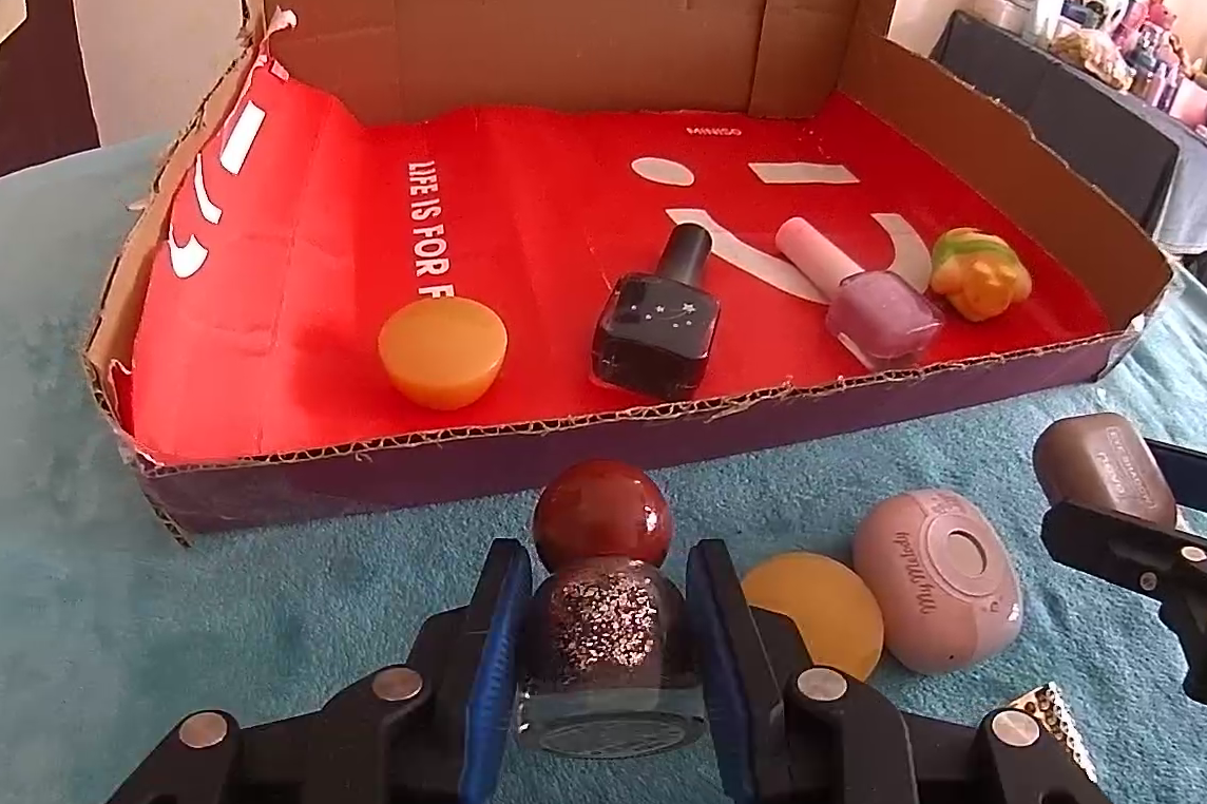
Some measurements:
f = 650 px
Prompt: If you kept only the pixel columns with index below width / 2, would the part of the pink case located at (938, 597) still be visible?
Response: no

Prompt: If the camera's view of one object were obstructed by the other after lining them up, which would be getting obstructed, the round red cap located at (602, 525) or the black polish bottle located at (658, 333)?
Response: the black polish bottle

Prompt: Sweeping your eyes left to right across the picture, which one do you see second, the orange cap located at (444, 355) or the orange half-ball?
Response: the orange half-ball

